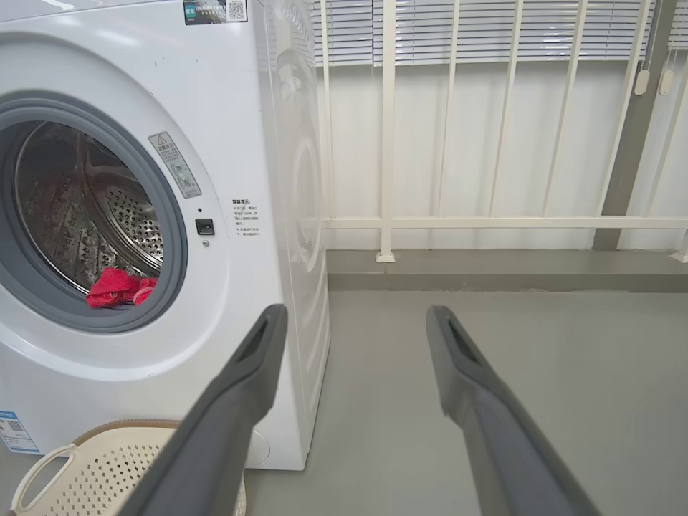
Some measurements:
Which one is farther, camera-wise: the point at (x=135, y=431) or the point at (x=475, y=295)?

The point at (x=475, y=295), by depth.

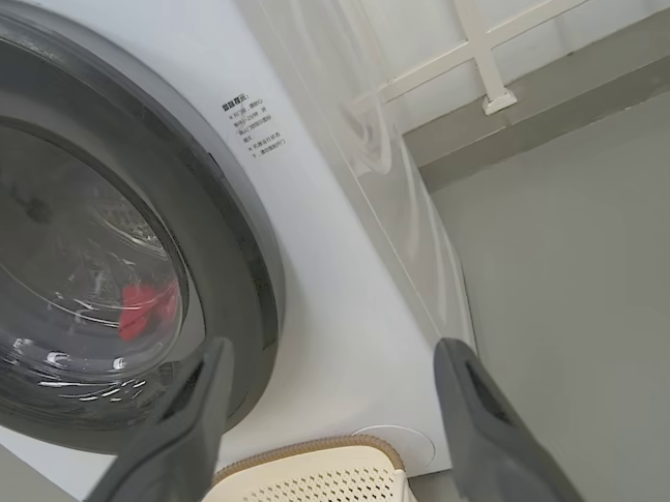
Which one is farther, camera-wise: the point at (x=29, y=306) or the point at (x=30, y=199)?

The point at (x=29, y=306), by depth.

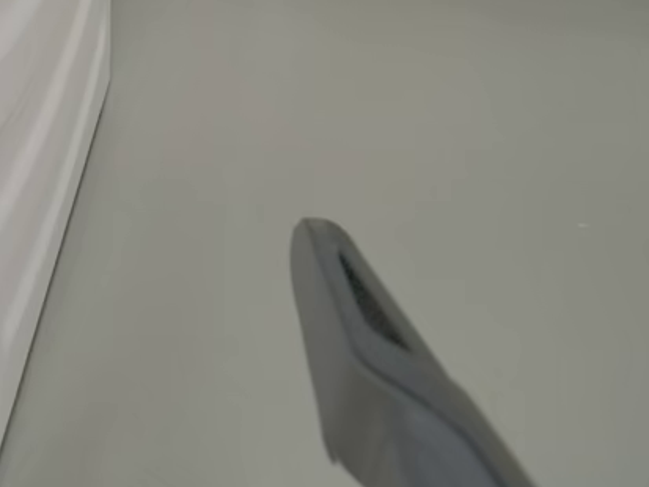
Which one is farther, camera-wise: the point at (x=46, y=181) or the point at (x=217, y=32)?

The point at (x=217, y=32), by depth.

